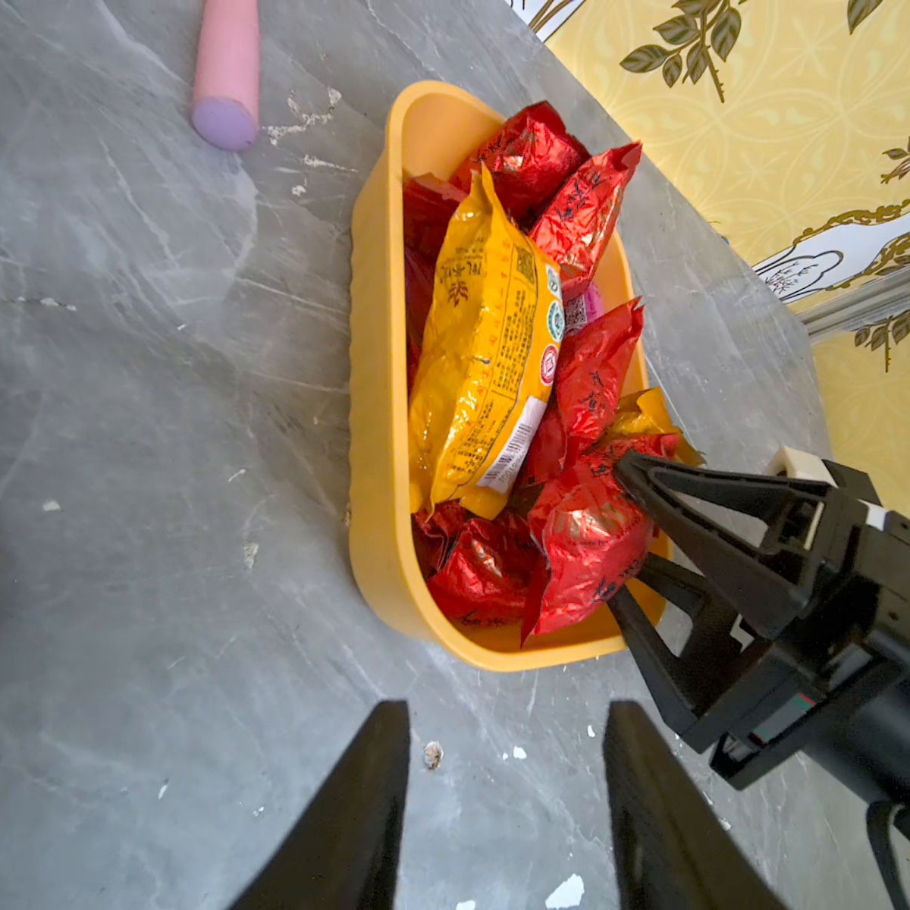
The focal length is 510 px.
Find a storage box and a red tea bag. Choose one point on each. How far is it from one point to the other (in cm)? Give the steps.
Storage box: pixel (437, 127), depth ≈ 25.3 cm
Red tea bag: pixel (574, 229), depth ≈ 24.6 cm
Offset across the image ≈ 8.4 cm
Depth offset = 25.3 − 24.6 = 0.7 cm
Straight-line distance = √(offset across the image² + depth offset²) = √(8.4² + 0.7²) = 8.4 cm
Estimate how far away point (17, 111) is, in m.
0.179
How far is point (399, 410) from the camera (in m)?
0.175
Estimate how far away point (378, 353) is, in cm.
19.3
